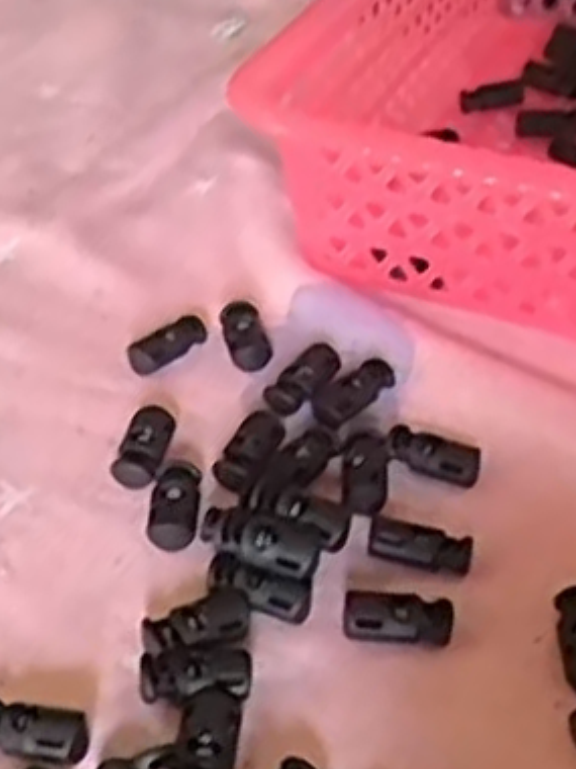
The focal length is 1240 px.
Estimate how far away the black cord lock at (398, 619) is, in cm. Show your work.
Endpoints: (342, 614), (453, 624)
Physical size ≈ 2.9 cm
Size in the image = √((453 - 342)² + (624 - 614)²) = 111 px
Distance = focal length × physical size / size in the image = 1240 × 2.9 / 111 = 32.4 cm
